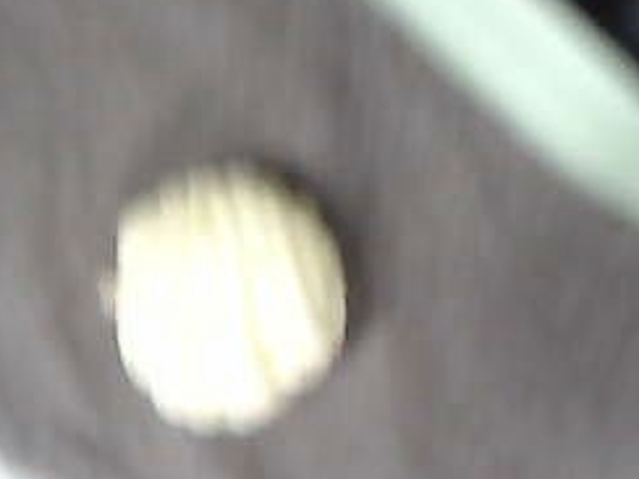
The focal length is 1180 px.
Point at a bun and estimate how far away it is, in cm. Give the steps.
Pixel: (231, 297)
Edge pixels: (114, 322), (347, 273)
Size in the image = sqrt((347 - 114)^2 + (322 - 273)^2) = 238 px
Actual size ≈ 5.5 cm
Depth = focal length * actual size / size in the image = 1180 * 5.5 / 238 = 27.3 cm
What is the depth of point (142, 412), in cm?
29.8
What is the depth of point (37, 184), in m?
0.290
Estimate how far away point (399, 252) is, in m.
0.288
